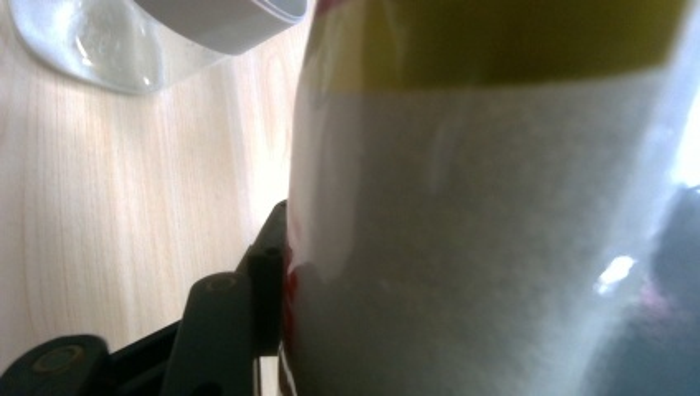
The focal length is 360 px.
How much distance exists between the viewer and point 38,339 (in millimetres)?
136

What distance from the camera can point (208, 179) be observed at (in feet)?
0.741

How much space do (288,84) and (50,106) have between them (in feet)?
0.647

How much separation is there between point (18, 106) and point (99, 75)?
4.1 cm

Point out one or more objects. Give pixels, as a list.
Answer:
- bag (496, 215)

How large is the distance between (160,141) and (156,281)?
3.04 inches

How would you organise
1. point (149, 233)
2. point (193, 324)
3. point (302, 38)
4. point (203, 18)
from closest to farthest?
point (193, 324)
point (203, 18)
point (149, 233)
point (302, 38)

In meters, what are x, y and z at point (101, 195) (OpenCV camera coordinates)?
(-0.117, -0.001, 0.168)

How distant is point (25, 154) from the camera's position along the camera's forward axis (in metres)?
0.145

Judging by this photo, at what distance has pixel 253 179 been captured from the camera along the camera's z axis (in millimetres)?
261

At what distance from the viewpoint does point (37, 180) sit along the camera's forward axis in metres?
0.147

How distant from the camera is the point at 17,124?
145 millimetres

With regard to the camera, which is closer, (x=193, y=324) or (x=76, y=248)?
(x=193, y=324)

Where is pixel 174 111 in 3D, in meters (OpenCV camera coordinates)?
(-0.104, -0.051, 0.212)

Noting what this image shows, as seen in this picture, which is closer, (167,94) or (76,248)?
(76,248)

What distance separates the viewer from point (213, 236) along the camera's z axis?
8.62 inches

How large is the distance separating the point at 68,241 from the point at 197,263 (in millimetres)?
65

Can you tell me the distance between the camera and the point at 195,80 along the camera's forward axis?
9.16 inches
